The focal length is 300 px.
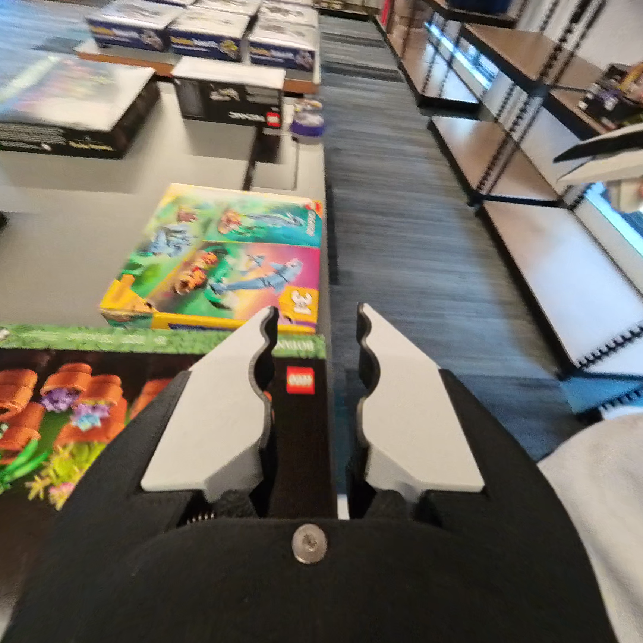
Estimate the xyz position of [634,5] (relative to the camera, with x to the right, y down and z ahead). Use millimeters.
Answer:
(1691, -1699, 1722)

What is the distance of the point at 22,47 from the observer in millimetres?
2871

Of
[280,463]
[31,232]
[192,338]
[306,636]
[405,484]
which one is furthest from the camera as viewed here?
[31,232]

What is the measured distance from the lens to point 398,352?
0.331 feet

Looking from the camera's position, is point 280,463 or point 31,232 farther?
point 31,232

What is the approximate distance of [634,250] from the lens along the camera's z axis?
161.8cm

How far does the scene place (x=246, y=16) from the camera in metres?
1.201

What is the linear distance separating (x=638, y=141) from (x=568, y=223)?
2.033 metres

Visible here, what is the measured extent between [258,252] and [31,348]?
280 mm

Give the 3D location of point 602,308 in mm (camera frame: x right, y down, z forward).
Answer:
(1349, -58, 1463)

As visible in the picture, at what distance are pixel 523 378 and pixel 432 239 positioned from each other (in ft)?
3.004

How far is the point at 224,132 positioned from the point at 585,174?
0.777 meters

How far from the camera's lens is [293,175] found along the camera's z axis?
70.3cm

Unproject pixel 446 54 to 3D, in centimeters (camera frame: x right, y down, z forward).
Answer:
(151.8, -322.4, 382.8)

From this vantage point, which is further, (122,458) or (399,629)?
(122,458)

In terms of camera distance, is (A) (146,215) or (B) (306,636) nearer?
(B) (306,636)

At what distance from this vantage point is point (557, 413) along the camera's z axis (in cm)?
118.2

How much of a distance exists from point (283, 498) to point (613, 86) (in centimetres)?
190.6

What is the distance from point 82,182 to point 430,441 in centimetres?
78.6

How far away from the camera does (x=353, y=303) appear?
4.636 ft

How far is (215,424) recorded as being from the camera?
0.244 ft

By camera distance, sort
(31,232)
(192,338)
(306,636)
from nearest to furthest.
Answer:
(306,636)
(192,338)
(31,232)

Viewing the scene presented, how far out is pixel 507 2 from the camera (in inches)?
101.98
